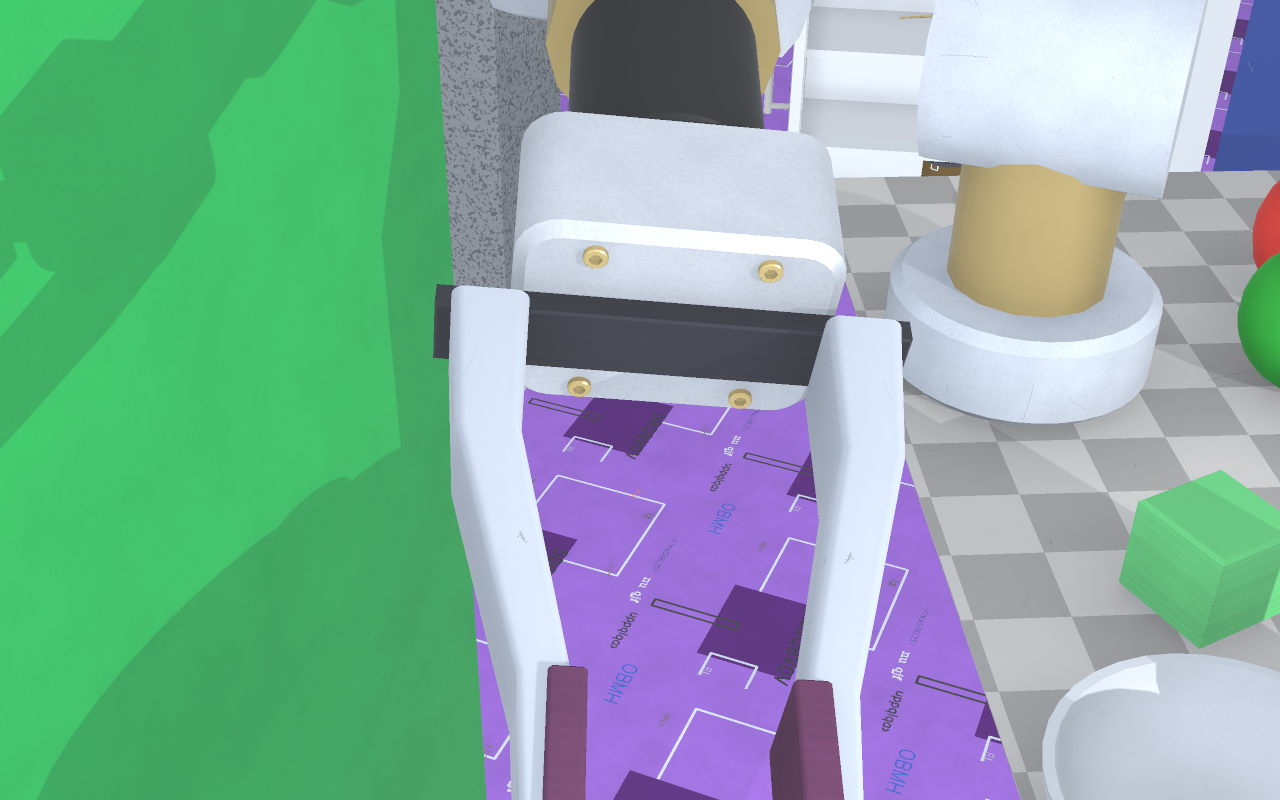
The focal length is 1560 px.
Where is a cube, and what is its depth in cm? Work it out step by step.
Pixel: (1206, 558)
Endpoints: (1176, 487), (1232, 633)
Size in pixels = √((1232 − 1176)² + (633 − 487)²) = 156 px
Physical size ≈ 4.5 cm
Depth = focal length × physical size / size in pixels = 1560 × 4.5 / 156 = 45.0 cm
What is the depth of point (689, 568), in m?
1.869
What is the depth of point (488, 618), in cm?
26.4
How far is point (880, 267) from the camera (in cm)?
64.1
